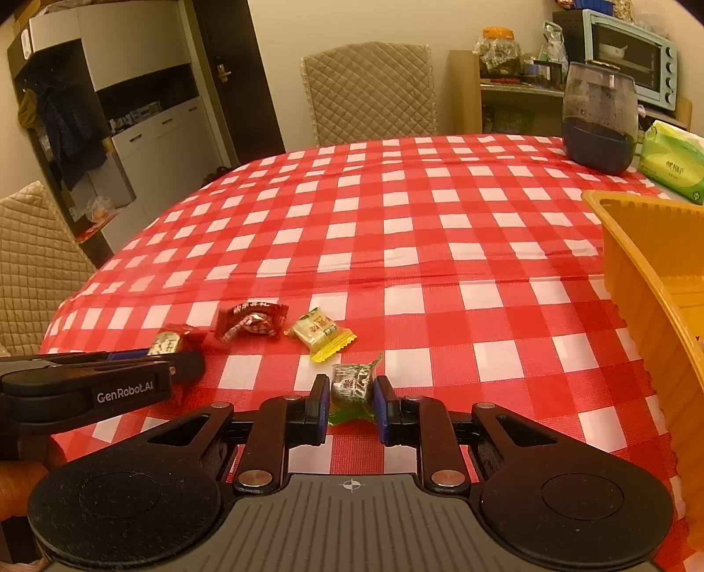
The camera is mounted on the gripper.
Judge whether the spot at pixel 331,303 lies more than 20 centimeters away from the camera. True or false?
true

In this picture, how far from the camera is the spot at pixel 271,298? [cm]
25.5 centimeters from the camera.

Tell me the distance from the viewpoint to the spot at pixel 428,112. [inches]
Looks like 36.8 inches.

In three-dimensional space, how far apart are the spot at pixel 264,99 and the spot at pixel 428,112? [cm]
approx 218.3 centimeters

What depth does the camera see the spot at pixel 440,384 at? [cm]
17.8 centimeters or so.

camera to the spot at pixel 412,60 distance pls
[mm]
Approximately 832 millimeters.

